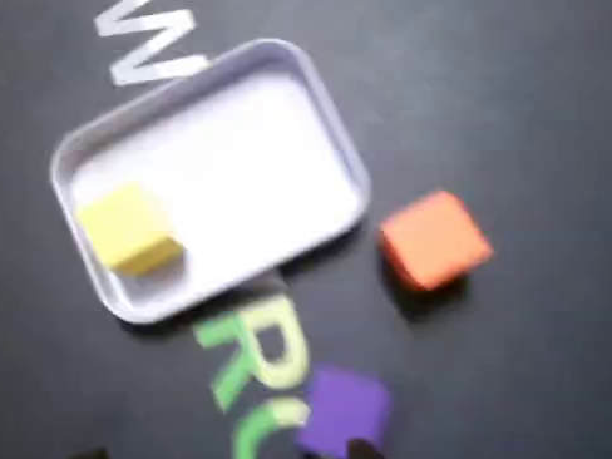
The distance between the lens and the purple block is 16.0 cm.
The camera depth at the tray is 17.8 cm.
Edge to edge, the tray spans 12.2 cm.
